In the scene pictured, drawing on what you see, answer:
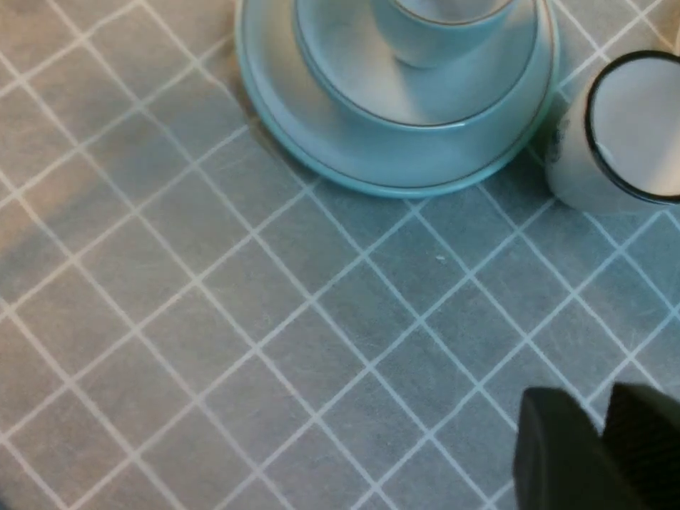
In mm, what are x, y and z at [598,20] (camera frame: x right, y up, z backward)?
(160, 145, -402)

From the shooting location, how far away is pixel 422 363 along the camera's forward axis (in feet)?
1.17

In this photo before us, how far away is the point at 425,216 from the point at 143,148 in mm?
160

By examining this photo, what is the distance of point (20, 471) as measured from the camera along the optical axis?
32.2 centimetres

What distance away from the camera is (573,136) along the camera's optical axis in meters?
0.31

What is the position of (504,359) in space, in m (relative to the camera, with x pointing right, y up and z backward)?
(0.093, -0.059, -0.362)

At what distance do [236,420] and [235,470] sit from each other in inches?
0.99

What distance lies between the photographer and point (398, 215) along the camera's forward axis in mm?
367

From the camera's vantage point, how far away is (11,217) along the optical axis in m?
0.34

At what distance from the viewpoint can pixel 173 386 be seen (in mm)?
337

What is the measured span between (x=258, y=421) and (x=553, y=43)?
270 millimetres

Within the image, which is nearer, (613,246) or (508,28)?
(508,28)

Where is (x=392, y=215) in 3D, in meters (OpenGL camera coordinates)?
(0.030, 0.022, -0.367)

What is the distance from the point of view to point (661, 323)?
37.9 cm

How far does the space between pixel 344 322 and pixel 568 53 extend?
8.46 inches

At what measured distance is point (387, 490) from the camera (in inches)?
13.49

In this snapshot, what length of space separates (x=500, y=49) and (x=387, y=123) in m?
0.07

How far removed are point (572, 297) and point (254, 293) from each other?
0.600 feet

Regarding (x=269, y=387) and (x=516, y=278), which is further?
(x=516, y=278)

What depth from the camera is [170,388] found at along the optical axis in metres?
0.34

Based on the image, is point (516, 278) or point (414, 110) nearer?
point (414, 110)
